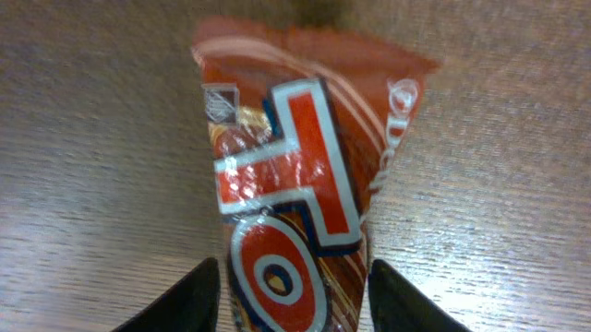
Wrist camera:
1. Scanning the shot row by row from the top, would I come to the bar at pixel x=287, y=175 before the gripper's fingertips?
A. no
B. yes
B
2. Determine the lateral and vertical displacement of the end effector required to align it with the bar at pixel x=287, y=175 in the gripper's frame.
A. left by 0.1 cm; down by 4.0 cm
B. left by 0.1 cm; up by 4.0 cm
B
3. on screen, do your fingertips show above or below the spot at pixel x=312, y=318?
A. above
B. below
A
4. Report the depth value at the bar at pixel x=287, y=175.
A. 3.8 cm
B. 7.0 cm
B
